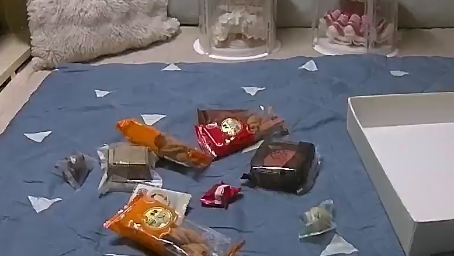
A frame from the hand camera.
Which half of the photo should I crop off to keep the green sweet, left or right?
left

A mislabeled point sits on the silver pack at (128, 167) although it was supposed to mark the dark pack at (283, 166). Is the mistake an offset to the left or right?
left

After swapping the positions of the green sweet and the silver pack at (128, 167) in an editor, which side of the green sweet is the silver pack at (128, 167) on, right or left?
right

